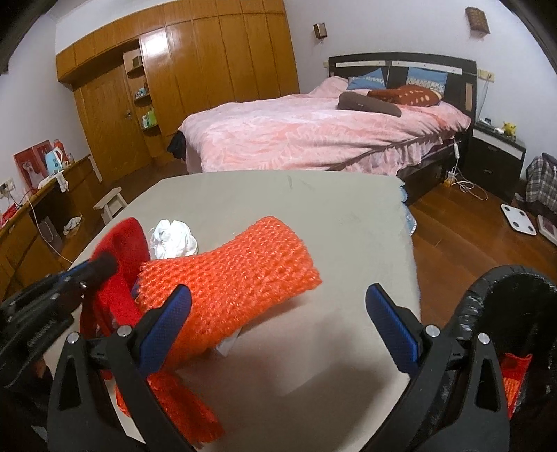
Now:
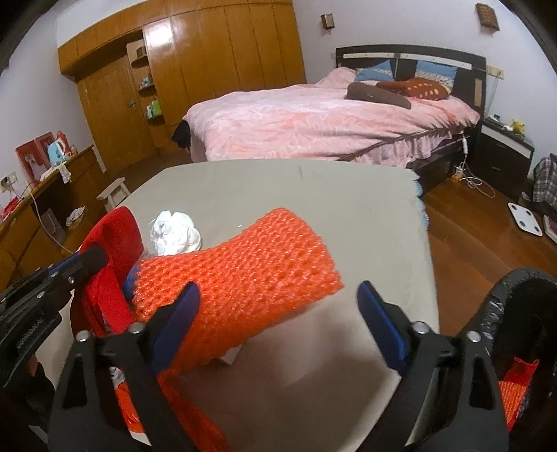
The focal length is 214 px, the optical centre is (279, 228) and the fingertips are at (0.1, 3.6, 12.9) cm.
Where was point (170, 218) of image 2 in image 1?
[169, 226]
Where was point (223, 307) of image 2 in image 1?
[217, 302]
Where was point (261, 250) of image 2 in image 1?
[251, 252]
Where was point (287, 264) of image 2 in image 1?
[273, 263]
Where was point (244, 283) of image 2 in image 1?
[236, 281]
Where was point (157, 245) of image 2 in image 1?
[156, 251]
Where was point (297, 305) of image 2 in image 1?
[281, 298]
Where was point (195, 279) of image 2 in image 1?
[193, 278]
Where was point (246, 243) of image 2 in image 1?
[238, 247]
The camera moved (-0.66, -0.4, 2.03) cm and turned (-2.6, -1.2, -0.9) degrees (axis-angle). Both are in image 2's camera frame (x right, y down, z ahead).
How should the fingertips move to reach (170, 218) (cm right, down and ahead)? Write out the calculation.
In image 1: (169, 226)
Lens distortion: small
Without the rotation = (169, 226) rotated by (2.6, 1.2, 0.9) degrees = (175, 215)
Parallax in x = 175 − 170 = 5 px, too small to triangulate
Depth ≈ 22.3 cm
Right of the camera ≈ -12.5 cm
Down from the camera ≈ -1.1 cm
From the fingertips = (right, down, depth) − fingertips = (-12.5, -1.1, 22.3) − (0.1, 3.6, 12.9) = (-12.6, -4.7, 9.4) cm
Between the fingers? no
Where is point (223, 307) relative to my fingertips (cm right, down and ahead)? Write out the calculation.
In image 1: (217, 302)
Lens distortion: small
Without the rotation = (217, 302) rotated by (2.6, 1.2, 0.9) degrees = (222, 290)
Parallax in y = 290 − 307 = -17 px
Pixels from centre = 290 − 228 = 62 px
Depth = (focal length × move down − pixels from centre × move ahead) / parallax = (214 × (-0.4) − 62 × 2.03) / (-17) = (-85.6 − 125.86) / (-17) = -211.46 / (-17) = 12.4 cm
Right of the camera ≈ -3.5 cm
Down from the camera ≈ 5.0 cm
From the fingertips = (right, down, depth) − fingertips = (-3.5, 5.0, 12.4) − (0.1, 3.6, 12.9) = (-3.6, 1.4, -0.5) cm
Between the fingers? maybe
